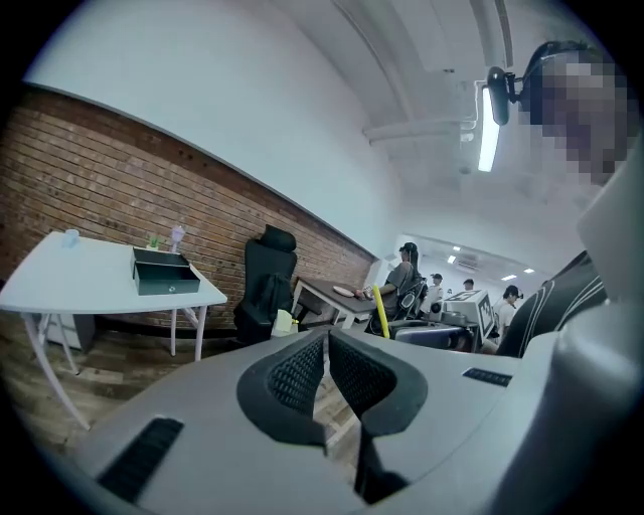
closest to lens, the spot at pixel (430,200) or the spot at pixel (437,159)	The spot at pixel (437,159).
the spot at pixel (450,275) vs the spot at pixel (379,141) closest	The spot at pixel (379,141).
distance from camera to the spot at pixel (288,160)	1.1 m.
